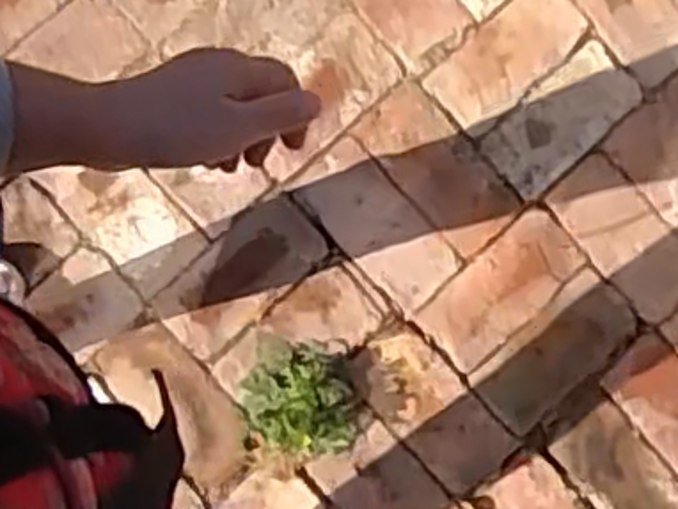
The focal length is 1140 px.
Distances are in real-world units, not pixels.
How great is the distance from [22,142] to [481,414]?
115.0cm

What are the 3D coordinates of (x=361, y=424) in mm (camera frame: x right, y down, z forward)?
(29, 234, 1566)

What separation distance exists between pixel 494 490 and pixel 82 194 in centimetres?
69.5

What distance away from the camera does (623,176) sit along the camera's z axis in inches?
66.44

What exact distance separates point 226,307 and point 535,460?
0.480 meters

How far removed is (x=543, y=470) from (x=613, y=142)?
484 mm

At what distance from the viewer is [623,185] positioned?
66.24 inches

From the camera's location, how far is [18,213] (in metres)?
1.504

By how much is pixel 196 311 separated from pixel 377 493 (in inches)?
13.91

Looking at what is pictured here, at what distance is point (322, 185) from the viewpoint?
5.261ft

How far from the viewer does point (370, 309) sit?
159.3 cm

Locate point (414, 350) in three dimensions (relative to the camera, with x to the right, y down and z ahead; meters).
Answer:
(0.103, 0.133, 1.588)

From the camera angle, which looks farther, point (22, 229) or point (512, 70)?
point (512, 70)

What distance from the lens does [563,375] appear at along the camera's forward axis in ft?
5.360

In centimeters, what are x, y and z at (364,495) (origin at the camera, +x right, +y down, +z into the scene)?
(3.4, 33.2, 156.5)

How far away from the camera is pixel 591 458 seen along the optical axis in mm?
1629

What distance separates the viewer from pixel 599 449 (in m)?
1.633

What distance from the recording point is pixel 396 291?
5.251 ft

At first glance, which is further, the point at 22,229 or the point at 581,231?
the point at 581,231

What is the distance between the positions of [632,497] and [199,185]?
75.0 cm
